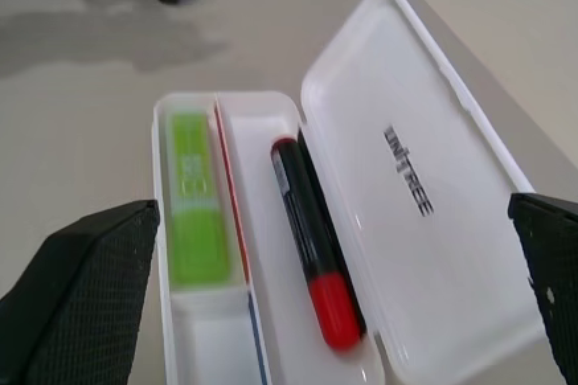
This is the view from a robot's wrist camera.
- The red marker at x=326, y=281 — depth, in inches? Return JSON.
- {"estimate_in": 9.4}
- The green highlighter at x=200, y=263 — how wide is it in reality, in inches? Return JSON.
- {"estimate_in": 0.9}
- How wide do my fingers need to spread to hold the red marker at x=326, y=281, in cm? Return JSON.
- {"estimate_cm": 1.5}
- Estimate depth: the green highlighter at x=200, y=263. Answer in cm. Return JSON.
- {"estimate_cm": 24.4}
